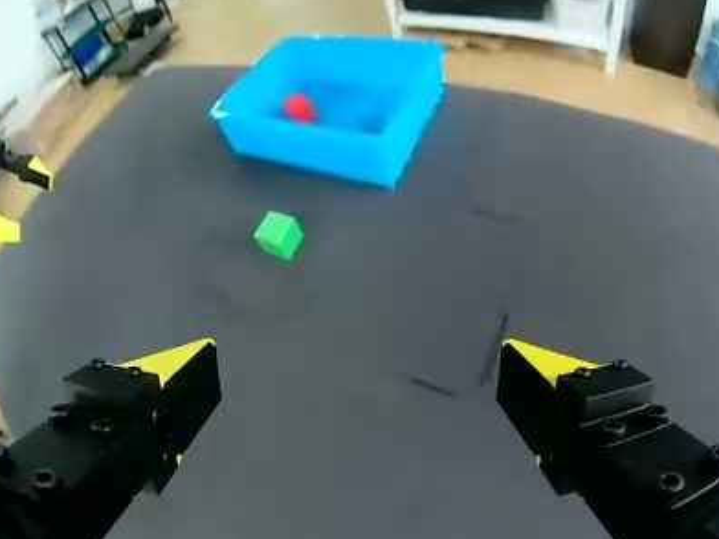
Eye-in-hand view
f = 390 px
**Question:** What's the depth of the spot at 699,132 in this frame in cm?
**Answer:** around 106.9 centimeters

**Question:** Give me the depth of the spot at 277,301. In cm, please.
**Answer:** around 34.7 centimeters

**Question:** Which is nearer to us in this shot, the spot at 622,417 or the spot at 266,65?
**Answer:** the spot at 622,417

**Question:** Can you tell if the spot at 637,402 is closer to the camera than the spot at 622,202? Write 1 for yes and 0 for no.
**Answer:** 1

